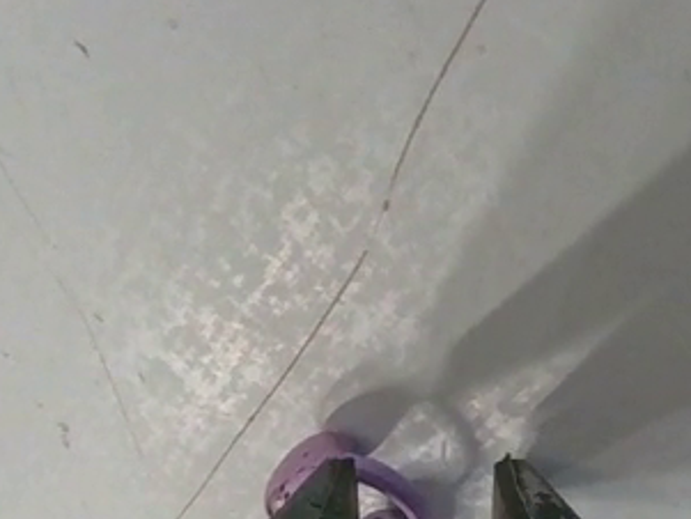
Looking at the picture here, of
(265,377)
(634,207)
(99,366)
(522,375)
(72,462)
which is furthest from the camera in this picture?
(72,462)

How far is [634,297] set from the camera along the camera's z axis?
120mm

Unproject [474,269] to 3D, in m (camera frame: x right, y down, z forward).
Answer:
(0.017, 0.002, 0.132)

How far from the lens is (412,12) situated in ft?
0.39

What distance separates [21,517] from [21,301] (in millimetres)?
79

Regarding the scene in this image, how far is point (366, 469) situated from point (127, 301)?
0.168 feet

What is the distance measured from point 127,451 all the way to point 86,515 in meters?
0.04

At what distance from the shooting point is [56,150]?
0.540 ft

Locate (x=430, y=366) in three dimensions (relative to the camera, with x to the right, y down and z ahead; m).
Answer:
(0.013, 0.016, 0.145)

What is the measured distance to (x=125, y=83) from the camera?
14.9 cm

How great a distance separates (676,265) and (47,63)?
0.10 meters

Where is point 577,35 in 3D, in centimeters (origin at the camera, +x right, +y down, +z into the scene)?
(2.5, -2.4, 10.8)

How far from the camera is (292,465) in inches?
6.88

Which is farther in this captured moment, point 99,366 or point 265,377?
point 99,366

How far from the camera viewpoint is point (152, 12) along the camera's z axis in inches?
5.47

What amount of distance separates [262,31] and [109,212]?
5.0 centimetres

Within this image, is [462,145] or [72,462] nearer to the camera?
[462,145]

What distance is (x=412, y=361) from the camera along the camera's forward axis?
146 mm

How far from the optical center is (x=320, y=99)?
131 mm

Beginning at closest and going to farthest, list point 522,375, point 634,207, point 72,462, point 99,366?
point 634,207 → point 522,375 → point 99,366 → point 72,462

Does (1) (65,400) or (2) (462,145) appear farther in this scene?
(1) (65,400)

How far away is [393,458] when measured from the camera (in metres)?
0.16
